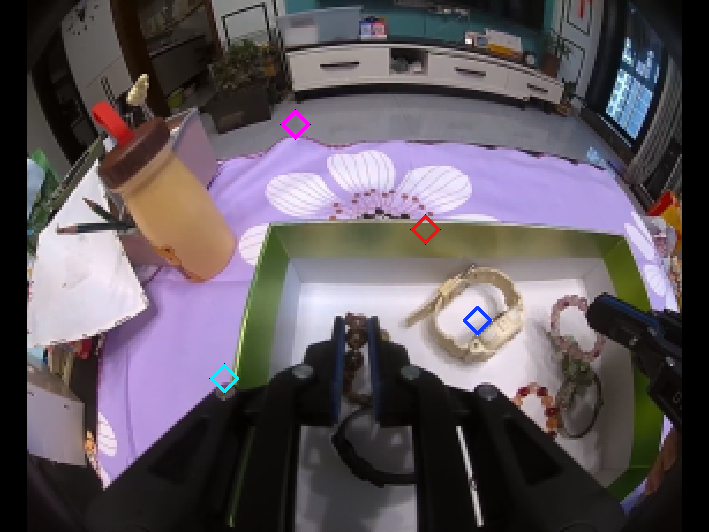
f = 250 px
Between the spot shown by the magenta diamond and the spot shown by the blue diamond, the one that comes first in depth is the spot shown by the blue diamond.
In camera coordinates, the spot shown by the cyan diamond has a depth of 15.5 cm.
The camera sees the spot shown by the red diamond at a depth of 13.3 cm.
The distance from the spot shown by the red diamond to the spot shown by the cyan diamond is 17.3 cm.
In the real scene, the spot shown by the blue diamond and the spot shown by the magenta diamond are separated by 138.3 cm, point to point.
